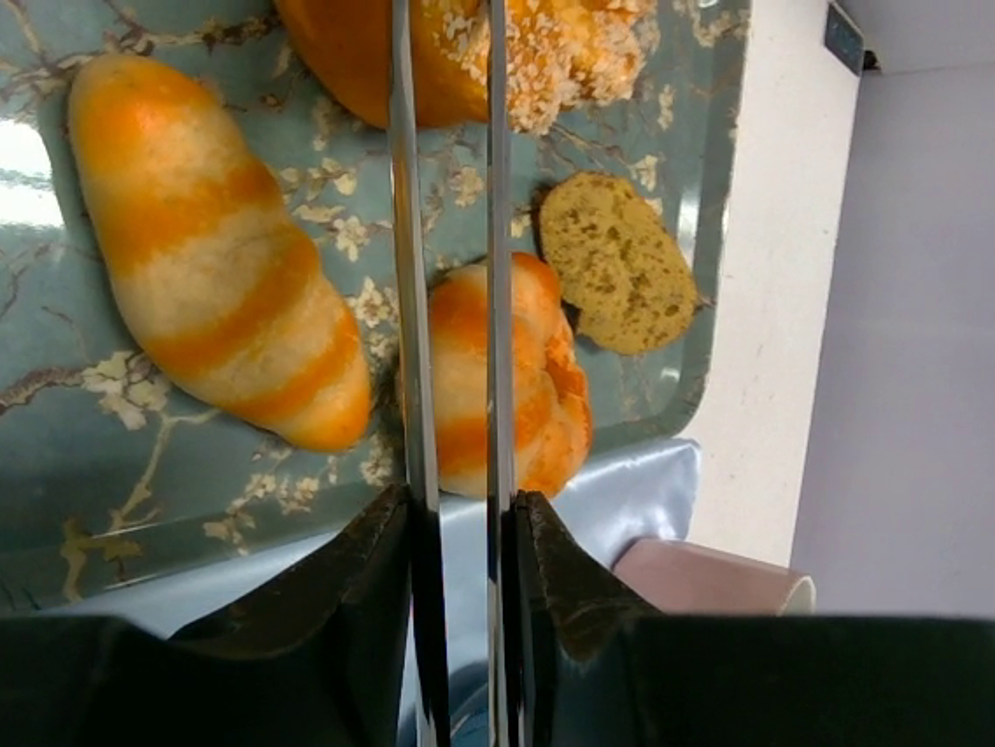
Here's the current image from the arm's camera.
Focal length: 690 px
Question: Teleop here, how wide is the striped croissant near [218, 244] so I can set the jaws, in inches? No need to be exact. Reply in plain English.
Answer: A grasp on the striped croissant near [218, 244] requires a jaw opening of about 2 inches.

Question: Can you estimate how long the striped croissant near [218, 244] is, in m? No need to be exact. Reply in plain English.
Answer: Along its longest axis, the striped croissant near [218, 244] measures 0.12 metres.

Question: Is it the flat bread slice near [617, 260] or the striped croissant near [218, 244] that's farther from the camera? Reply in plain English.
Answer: Comparing the striped croissant near [218, 244] and the flat bread slice near [617, 260], the more distant object is the flat bread slice.

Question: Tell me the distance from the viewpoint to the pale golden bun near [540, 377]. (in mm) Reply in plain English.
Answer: From the viewpoint of this photo, the pale golden bun near [540, 377] is 273 millimetres away.

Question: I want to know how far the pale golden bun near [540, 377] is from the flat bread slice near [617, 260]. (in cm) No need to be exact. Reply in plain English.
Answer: From the pale golden bun near [540, 377] to the flat bread slice near [617, 260] it is 10 centimetres.

